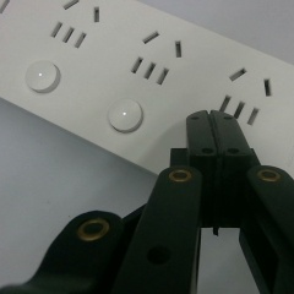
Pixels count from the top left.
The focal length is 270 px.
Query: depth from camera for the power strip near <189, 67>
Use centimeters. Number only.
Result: 11.4
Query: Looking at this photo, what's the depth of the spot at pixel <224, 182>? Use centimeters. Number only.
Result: 7.9
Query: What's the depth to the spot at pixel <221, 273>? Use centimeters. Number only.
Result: 12.3
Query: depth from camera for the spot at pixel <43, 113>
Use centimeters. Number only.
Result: 12.3
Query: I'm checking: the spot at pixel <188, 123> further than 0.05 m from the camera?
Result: yes
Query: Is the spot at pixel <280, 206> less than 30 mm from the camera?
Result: no
